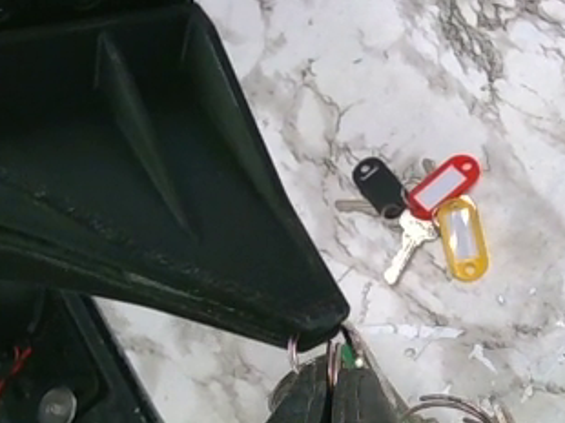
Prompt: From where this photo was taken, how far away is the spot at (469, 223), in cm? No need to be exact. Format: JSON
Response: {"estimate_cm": 40}

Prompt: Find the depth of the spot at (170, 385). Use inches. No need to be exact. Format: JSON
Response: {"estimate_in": 18}

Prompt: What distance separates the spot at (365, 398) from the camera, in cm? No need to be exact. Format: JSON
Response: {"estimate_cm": 12}

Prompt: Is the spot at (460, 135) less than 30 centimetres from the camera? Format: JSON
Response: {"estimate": false}

